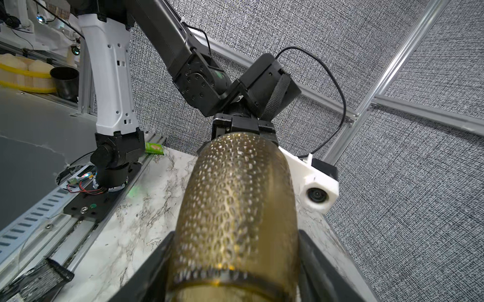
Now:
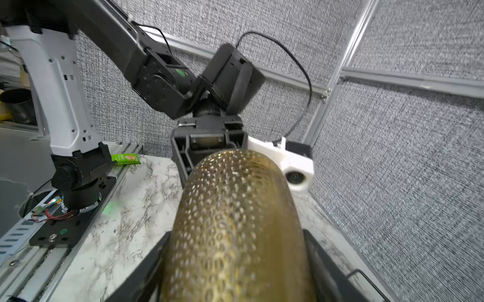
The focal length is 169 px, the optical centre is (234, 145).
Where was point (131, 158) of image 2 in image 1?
[156, 148]
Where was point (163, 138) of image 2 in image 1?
[186, 134]
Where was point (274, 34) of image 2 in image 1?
[311, 52]
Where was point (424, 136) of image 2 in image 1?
[460, 179]
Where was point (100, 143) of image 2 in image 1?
[137, 128]
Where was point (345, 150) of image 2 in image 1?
[368, 178]
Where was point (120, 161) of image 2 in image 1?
[146, 149]
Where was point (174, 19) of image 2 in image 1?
[218, 24]
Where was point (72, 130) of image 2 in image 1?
[117, 112]
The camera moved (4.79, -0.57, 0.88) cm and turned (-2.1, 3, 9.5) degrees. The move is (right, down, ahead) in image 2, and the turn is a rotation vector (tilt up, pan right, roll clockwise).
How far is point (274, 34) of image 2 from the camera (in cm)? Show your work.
In image 1: (311, 52)
Lens distortion: small, but non-square pixels can throw off triangulation
Estimated depth ≈ 62.6 cm
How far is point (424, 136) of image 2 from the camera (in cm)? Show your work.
In image 1: (460, 179)
Lens distortion: small
Corrected for the turn = (460, 179) rotated by (2.1, -3, -9.5) degrees = (438, 136)
Shift in x = 438 − 424 = 14 px
Pixels from centre = 438 − 234 = 204 px
Depth = (focal length × move right − pixels from centre × move ahead) / shift = (169 × 4.79 − 204 × 0.88) / 14 = (809.51 − 179.52) / 14 = 629.99 / 14 = 45.0 cm
